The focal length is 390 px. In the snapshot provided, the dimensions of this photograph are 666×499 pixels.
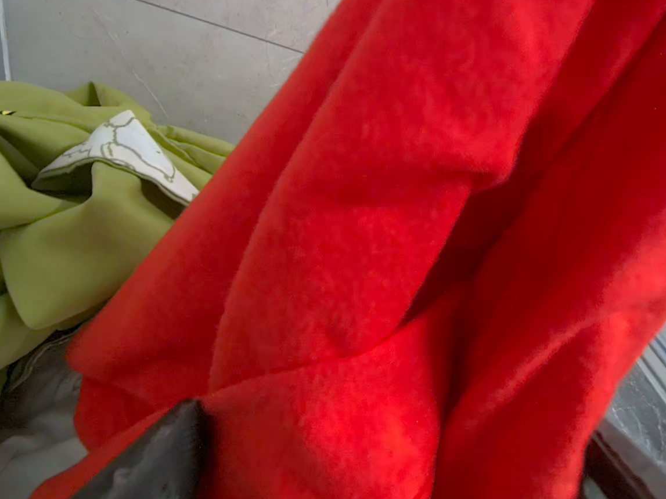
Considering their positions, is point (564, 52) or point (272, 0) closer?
point (564, 52)

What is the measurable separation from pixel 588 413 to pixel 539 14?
0.191 feet

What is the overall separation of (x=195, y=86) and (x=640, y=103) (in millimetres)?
429

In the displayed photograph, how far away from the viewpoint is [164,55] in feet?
1.312

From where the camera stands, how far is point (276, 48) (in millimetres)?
390

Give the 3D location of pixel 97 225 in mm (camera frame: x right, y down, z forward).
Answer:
(-91, -10, 165)

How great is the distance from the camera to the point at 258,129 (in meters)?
0.079

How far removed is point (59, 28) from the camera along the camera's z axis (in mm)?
393

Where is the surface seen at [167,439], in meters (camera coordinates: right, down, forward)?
(-0.027, 0.030, 0.074)

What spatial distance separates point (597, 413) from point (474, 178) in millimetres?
42

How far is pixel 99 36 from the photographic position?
394 millimetres

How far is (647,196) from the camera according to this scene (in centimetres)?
5.3

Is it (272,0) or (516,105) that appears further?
(272,0)

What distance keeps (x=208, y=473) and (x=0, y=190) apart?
14.1 centimetres

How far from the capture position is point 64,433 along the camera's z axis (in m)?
0.215

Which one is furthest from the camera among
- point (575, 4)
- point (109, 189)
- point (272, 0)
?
point (272, 0)

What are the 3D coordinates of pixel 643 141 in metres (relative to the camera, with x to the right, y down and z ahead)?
(0.049, -0.016, 0.054)

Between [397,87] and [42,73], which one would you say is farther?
[42,73]

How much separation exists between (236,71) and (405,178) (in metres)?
0.400

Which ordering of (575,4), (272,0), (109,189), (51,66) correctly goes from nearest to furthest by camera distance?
(575,4) → (109,189) → (272,0) → (51,66)

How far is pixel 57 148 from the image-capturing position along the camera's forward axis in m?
0.187

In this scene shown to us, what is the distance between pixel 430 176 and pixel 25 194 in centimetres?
17.2

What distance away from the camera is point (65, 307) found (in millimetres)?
170
